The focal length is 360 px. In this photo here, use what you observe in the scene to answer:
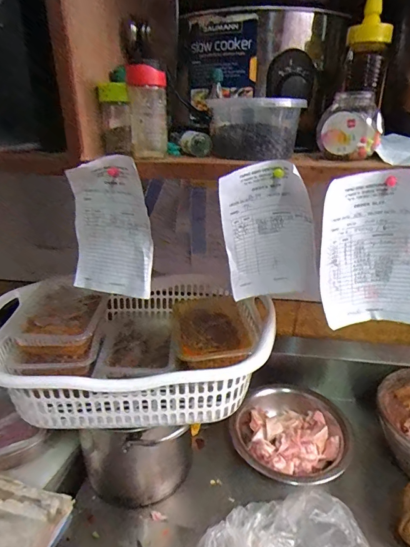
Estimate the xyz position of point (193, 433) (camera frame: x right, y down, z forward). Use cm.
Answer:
(-2.5, 35.1, 79.9)

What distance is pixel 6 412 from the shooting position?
2.283 ft

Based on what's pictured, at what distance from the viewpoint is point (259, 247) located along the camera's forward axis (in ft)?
1.410

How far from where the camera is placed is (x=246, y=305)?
0.740m

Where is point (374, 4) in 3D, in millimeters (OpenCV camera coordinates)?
(198, -315, 426)

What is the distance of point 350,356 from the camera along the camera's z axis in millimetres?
914

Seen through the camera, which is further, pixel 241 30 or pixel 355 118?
pixel 241 30

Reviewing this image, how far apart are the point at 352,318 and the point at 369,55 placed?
0.313 m

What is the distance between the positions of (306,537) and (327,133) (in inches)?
23.63

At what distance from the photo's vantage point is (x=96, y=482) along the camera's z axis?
674 mm

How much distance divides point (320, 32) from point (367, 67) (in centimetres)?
13.0

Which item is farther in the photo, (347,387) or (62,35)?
(347,387)

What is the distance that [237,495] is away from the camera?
0.682m

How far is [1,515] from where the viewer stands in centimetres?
58.2

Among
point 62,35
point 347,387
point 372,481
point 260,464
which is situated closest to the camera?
point 62,35

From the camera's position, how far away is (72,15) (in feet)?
1.284

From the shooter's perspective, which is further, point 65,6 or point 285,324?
point 285,324

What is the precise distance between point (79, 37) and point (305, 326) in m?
0.740

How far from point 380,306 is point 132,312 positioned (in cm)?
55.5

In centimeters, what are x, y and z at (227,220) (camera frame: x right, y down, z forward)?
(2.5, -5.8, 40.5)

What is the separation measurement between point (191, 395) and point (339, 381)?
0.531 m

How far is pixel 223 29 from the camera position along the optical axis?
473 millimetres

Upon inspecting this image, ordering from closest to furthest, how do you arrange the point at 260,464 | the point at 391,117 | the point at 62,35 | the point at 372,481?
the point at 62,35 < the point at 391,117 < the point at 260,464 < the point at 372,481
